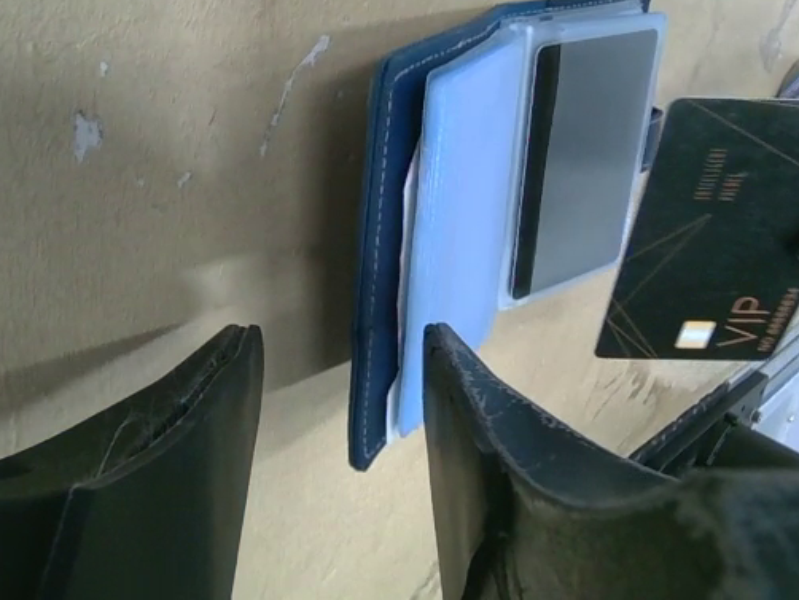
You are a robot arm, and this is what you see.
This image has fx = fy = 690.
> how far from the dark credit card at <766, 161> are the gripper tips right now
Give it in meters. Roughly is fine. Tell me briefly.
0.11 meters in a straight line.
